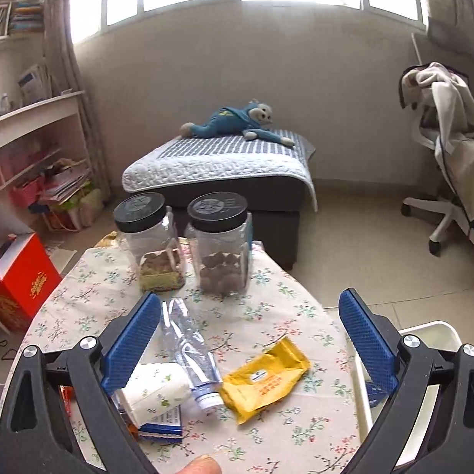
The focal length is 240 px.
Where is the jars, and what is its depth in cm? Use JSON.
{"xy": [220, 255], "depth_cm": 36.2}
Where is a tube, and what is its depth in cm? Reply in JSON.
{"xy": [155, 392], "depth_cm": 19.7}
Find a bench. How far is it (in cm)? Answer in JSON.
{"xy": [274, 305], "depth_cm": 39.1}
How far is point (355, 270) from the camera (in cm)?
79.7
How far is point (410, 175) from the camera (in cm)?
116.4
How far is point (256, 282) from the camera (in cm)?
43.2
